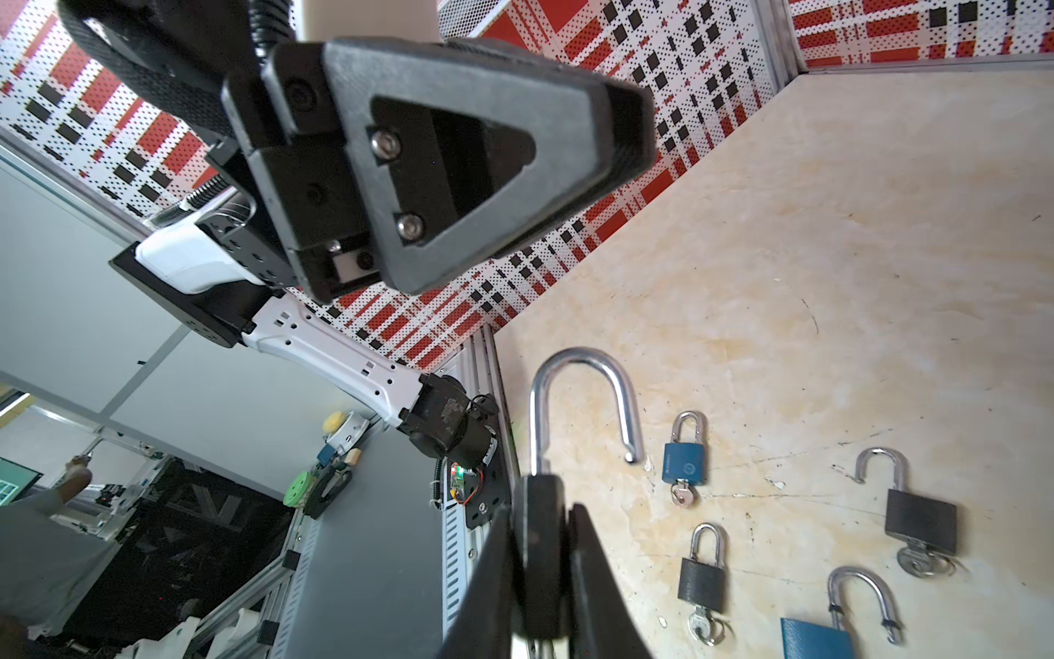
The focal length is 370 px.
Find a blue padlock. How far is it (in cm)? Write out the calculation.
Pixel: (682, 456)
Edges: (683, 506), (685, 412)
Size in pixels = sqrt((685 - 683)^2 + (506 - 412)^2) = 94 px
True size: about 9.0 cm
Depth = focal length * true size / size in pixels = 370 * 9.0 / 94 = 35.4 cm
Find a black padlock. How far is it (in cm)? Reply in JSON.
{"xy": [920, 518], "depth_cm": 24.0}
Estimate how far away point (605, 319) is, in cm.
57.5
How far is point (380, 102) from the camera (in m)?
0.098
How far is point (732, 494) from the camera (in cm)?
32.6
